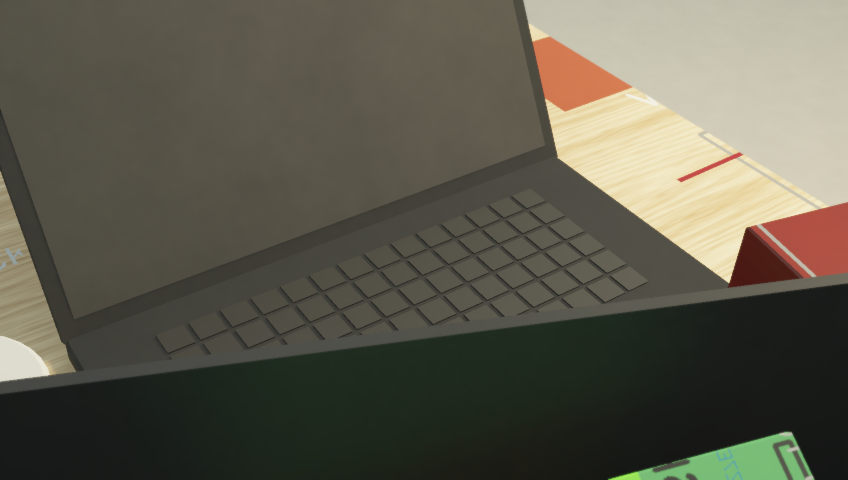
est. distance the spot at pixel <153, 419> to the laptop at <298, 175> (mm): 361
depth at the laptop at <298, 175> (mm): 603
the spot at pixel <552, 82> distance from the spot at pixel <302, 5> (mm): 275
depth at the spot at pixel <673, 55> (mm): 2534
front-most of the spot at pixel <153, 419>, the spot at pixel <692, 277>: spot at pixel <153, 419>
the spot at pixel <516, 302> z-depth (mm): 579
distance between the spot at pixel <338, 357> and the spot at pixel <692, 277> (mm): 396
